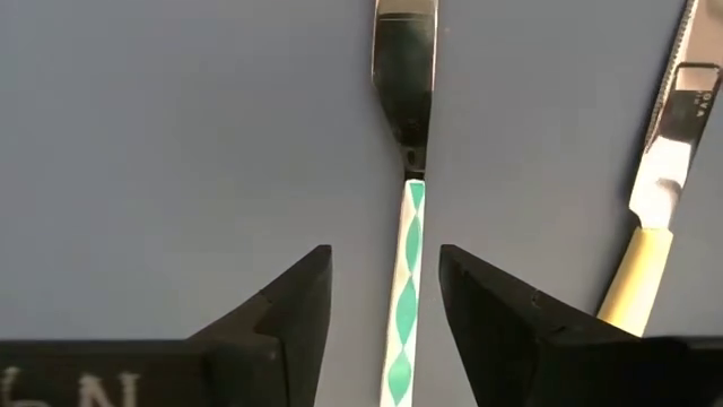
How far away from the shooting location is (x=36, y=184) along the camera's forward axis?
0.460 feet

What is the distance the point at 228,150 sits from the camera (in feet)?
0.427

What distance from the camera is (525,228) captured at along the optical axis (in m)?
0.137

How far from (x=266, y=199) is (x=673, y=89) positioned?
13.8 centimetres

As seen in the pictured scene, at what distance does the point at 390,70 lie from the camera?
0.112 m

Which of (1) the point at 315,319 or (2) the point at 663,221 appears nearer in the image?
(1) the point at 315,319

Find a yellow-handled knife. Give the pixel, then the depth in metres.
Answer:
(650,244), 0.128 metres

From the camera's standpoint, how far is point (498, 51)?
0.111 meters

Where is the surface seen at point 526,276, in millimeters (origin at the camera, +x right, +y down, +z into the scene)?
(67, 30, 146)

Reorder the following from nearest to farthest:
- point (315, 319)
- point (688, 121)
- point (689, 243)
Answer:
1. point (315, 319)
2. point (688, 121)
3. point (689, 243)

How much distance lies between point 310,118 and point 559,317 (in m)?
0.092

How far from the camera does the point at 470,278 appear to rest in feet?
0.279

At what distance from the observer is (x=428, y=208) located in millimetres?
135

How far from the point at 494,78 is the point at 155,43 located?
10.8 centimetres

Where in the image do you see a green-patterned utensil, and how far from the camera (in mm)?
(403, 287), 140 mm

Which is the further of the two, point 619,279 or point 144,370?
point 619,279

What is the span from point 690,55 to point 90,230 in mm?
218

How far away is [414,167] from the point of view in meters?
0.125

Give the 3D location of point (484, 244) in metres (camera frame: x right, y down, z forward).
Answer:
(0.048, 0.017, 0.141)
